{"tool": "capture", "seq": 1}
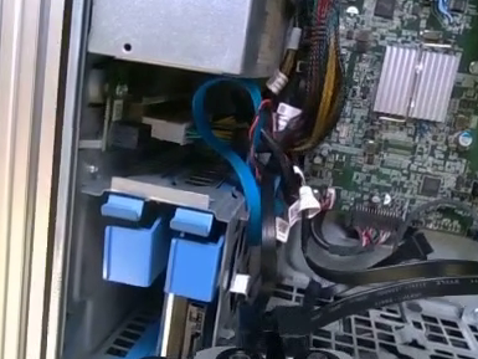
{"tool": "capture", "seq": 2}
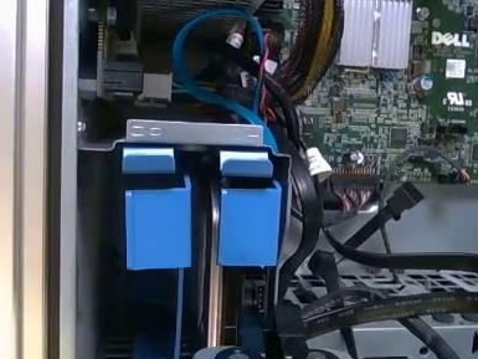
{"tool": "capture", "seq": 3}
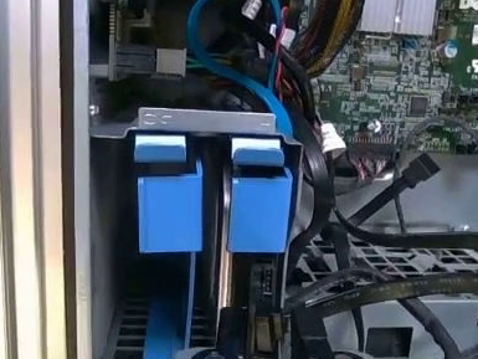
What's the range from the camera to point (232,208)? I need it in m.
About 0.163 m

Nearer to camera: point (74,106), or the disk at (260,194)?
Point (74,106)

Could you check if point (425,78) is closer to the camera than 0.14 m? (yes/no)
No

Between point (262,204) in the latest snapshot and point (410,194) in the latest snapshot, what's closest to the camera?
Point (262,204) in the latest snapshot

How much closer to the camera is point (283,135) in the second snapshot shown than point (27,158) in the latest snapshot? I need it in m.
0.084 m

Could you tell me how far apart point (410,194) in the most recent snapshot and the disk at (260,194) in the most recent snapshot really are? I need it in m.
About 0.201 m

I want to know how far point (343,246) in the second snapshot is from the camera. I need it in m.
About 0.306 m

